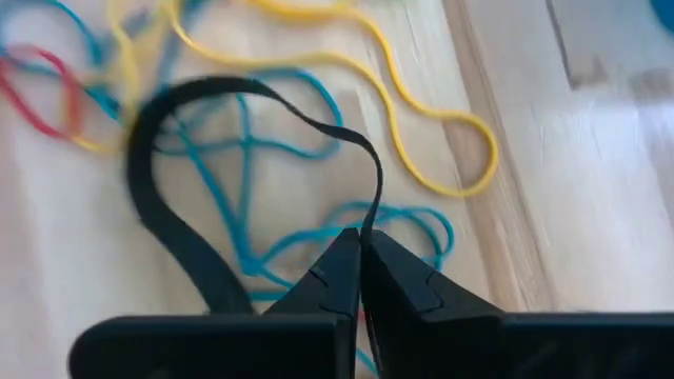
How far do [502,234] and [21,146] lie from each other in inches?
7.49

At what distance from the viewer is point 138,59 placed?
0.443ft

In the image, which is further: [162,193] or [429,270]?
[162,193]

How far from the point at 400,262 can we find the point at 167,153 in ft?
0.330

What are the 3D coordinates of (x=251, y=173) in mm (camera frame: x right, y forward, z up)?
(-33, 134, 6)

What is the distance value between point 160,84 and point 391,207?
0.103 meters

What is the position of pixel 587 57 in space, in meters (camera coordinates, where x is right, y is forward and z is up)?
(0.106, 0.143, 0.055)

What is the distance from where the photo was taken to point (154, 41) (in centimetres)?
13.6

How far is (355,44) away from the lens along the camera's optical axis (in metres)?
0.139

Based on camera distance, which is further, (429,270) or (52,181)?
(52,181)

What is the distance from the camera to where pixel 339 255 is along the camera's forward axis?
0.278 feet

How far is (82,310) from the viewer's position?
0.419ft

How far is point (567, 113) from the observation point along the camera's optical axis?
0.461ft

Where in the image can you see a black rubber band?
[158,200]

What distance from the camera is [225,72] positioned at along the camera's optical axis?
0.136 metres

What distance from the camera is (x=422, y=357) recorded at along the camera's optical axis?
0.195 feet

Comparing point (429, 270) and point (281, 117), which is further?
point (281, 117)

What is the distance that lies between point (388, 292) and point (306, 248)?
5.9 centimetres
